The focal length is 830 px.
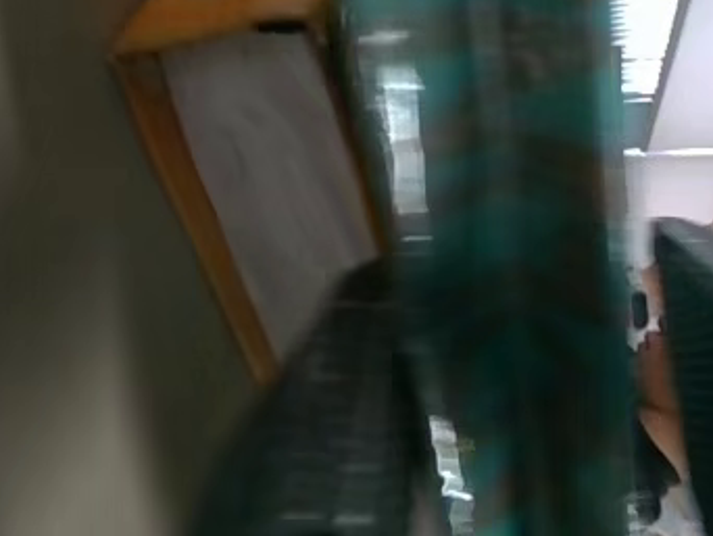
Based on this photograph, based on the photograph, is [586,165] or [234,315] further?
[234,315]

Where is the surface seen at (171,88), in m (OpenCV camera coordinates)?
(-0.022, -0.022, 0.104)

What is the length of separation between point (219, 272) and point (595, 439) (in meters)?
0.058

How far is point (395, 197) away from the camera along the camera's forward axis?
0.072m

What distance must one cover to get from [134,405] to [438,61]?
0.057 metres

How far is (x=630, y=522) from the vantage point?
82 millimetres

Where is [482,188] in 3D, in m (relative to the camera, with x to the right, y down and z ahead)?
(0.011, -0.007, 0.073)

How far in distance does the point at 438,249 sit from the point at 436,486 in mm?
25

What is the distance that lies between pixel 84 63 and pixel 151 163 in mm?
15

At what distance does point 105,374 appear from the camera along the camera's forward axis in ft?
0.318

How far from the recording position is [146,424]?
4.07 inches

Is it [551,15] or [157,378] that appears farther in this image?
[157,378]

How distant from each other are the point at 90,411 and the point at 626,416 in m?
0.057

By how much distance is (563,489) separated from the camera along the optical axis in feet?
0.278

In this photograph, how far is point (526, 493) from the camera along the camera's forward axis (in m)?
0.086

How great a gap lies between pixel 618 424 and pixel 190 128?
6.3cm

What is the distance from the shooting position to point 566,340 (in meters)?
0.078

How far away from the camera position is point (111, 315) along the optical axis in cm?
9.9

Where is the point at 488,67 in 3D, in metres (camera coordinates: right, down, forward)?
(0.012, -0.017, 0.070)

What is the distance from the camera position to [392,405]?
0.227 ft

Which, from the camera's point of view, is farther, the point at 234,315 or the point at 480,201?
the point at 234,315
